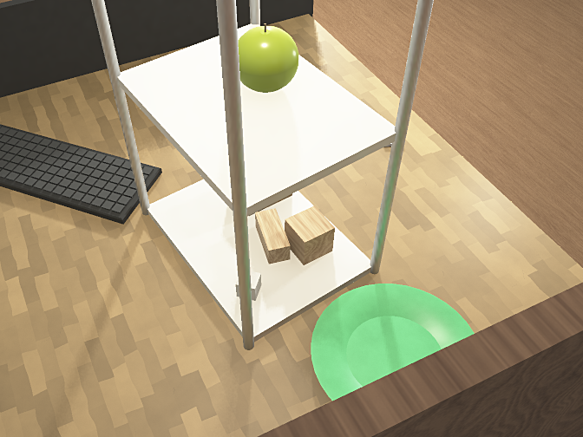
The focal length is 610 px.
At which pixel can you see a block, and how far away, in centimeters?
[310, 235], 86.3 centimeters

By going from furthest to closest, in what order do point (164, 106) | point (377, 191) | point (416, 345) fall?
1. point (377, 191)
2. point (416, 345)
3. point (164, 106)

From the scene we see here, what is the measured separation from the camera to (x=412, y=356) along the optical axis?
805 millimetres

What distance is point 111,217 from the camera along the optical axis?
95.3 cm

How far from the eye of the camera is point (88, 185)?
1.00m

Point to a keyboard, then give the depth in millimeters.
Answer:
(55, 172), 1014 millimeters

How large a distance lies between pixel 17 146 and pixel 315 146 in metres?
0.64

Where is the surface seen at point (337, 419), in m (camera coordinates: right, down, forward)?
(0.019, 0.082, 0.249)

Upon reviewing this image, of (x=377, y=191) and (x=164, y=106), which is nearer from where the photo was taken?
(x=164, y=106)

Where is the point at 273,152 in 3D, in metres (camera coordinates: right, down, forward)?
(-0.020, -0.075, 0.683)

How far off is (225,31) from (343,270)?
1.623 ft

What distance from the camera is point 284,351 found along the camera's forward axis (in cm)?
81.0

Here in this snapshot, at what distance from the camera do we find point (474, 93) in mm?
2380

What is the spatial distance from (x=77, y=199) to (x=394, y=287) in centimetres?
52.1

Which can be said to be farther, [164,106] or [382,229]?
[382,229]

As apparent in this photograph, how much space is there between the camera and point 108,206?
0.96m

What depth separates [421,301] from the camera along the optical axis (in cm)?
85.5

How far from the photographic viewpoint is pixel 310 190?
1018 mm

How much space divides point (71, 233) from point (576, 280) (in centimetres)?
76.3
